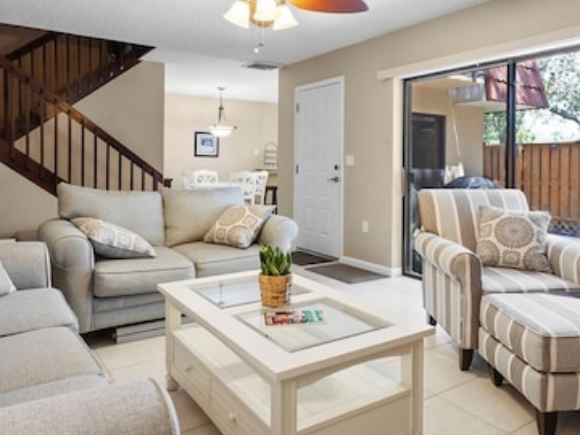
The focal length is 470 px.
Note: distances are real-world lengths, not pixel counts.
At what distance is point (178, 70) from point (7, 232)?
3351mm

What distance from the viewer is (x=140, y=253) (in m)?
3.12

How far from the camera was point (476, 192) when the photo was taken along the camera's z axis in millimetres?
3001

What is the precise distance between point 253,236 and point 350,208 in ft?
5.58

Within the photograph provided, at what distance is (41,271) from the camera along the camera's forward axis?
2.60m

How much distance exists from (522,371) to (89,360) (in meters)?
1.63

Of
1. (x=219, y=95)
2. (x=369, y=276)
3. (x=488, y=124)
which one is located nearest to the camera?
(x=488, y=124)

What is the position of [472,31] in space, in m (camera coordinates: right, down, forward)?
(1.45, -1.47, 3.49)

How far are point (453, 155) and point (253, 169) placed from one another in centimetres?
662

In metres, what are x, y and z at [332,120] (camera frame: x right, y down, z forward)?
(0.48, -1.07, 5.07)

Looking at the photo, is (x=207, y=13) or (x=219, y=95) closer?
(x=207, y=13)

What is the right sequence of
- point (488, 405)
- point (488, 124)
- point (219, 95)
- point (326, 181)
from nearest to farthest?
point (488, 405), point (488, 124), point (326, 181), point (219, 95)

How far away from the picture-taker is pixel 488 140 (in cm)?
371

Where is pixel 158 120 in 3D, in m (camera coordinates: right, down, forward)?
(-1.68, -1.29, 6.32)

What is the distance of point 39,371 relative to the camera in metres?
1.63

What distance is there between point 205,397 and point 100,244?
4.49 feet

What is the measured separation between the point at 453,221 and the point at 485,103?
4.57 ft

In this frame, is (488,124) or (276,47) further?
(276,47)

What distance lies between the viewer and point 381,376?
6.31 feet

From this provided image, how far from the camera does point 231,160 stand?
32.9 ft

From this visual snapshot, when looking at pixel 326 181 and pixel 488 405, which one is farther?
pixel 326 181

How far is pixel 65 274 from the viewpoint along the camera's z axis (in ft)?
9.30

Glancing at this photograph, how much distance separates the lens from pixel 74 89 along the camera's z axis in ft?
19.3
